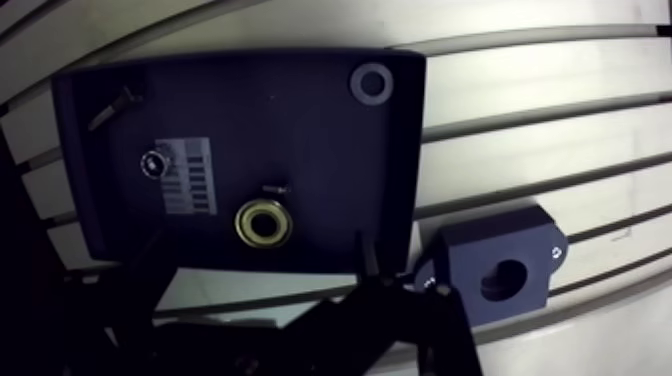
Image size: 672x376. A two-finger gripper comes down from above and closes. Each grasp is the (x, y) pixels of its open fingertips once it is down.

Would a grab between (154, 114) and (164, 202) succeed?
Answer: Yes

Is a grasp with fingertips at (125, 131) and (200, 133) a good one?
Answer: No

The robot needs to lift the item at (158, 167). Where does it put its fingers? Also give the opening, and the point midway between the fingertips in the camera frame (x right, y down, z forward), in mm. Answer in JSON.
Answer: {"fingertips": [[142, 133], [178, 184]], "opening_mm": 39, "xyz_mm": [-104, -24, 216]}

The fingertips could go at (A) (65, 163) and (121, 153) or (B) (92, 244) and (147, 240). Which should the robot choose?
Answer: A

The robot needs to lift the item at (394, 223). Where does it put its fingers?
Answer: [[222, 30], [223, 75]]

